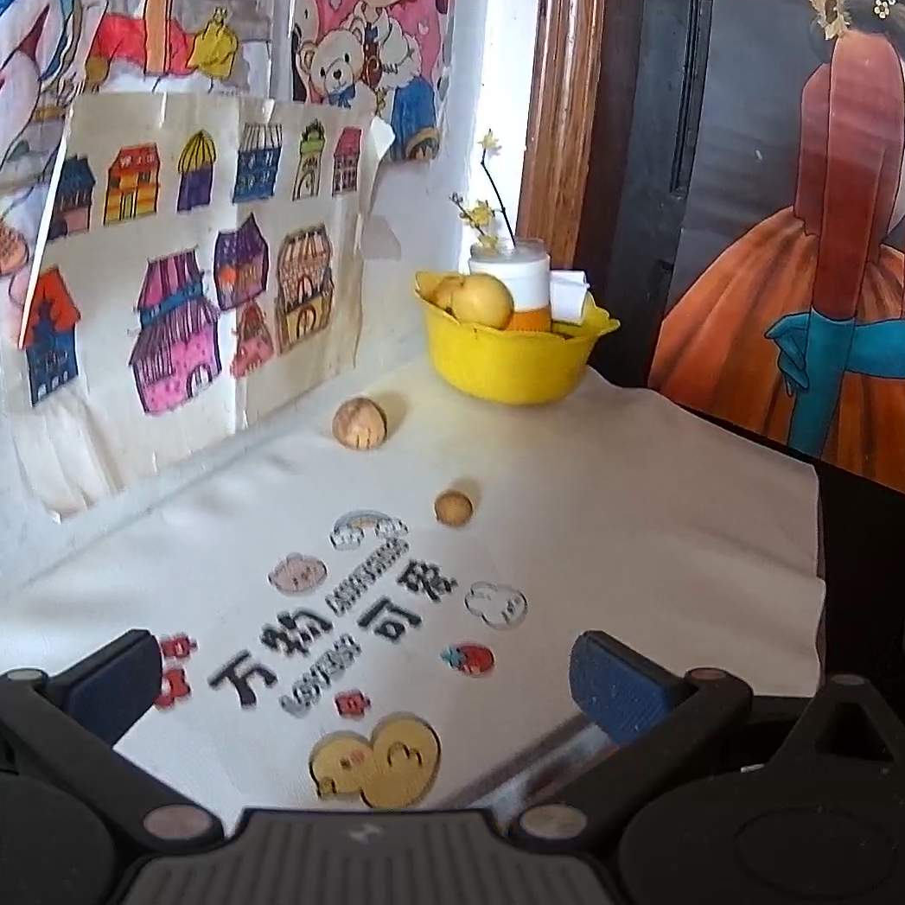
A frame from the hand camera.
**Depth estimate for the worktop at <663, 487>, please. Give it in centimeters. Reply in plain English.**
It's roughly 54.6 centimetres from the lens.

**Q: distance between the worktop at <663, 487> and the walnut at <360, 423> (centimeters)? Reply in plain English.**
I'd say 28.3 centimetres.

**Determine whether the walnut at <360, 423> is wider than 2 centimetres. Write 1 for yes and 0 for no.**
1

